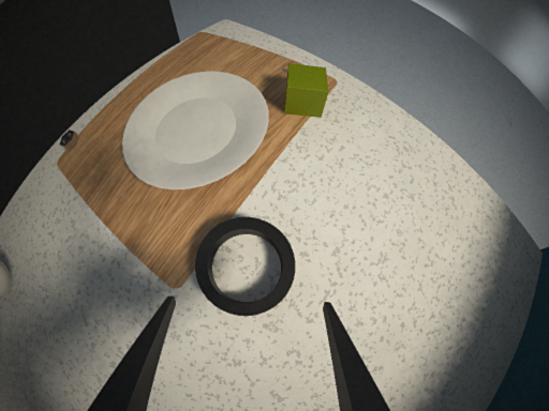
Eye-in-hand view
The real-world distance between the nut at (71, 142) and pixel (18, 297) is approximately 27.8 cm.
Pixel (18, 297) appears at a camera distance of 21.6 cm.
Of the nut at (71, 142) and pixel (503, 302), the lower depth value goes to pixel (503, 302).
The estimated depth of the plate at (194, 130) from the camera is 31.7 cm.
